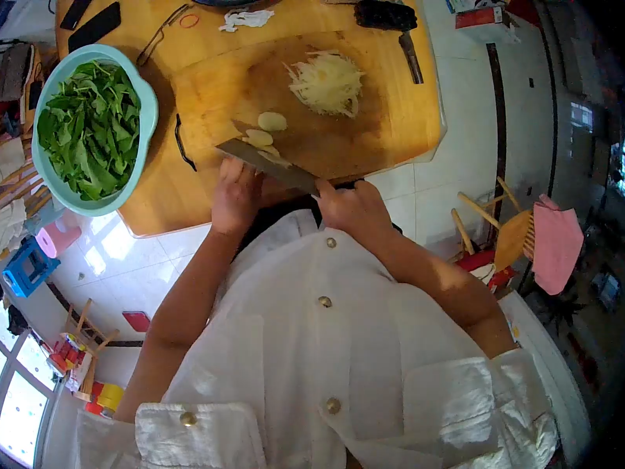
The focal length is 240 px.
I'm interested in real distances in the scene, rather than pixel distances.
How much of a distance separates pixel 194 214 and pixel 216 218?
16.2 cm

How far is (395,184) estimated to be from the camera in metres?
1.350

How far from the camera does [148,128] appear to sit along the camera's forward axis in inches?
9.96

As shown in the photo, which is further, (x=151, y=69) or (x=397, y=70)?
(x=397, y=70)

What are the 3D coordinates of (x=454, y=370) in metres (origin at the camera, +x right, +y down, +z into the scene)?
(0.106, 0.099, 0.132)

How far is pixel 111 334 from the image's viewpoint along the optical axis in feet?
4.797

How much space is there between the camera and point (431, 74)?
0.378m

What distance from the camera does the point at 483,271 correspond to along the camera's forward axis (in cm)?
111.5

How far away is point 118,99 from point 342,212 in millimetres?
388

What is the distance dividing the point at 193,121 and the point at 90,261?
2903 mm

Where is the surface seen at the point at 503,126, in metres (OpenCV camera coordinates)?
(1.439, -0.773, 1.216)

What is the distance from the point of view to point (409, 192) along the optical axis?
4.448 feet

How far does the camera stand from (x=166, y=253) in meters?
1.277

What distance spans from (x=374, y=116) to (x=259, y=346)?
410 millimetres

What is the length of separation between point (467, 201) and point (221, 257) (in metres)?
1.693

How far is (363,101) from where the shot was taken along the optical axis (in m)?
0.377

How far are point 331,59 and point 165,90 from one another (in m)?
0.293

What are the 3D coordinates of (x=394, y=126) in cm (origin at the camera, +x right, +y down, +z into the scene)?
(16.4, -20.8, 41.3)

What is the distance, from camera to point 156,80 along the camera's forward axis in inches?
11.62
